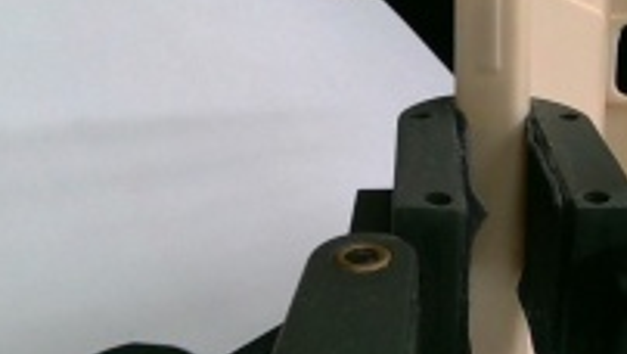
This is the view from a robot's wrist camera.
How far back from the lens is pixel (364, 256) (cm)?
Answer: 7.7 centimeters.
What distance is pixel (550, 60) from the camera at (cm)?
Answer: 16.3 centimeters.
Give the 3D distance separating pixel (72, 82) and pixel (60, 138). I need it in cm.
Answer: 4.0 centimeters.
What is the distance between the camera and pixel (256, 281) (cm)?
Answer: 30.9 centimeters.
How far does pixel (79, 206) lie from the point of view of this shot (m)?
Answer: 0.289 meters.
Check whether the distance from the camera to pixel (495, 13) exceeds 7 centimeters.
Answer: Yes.
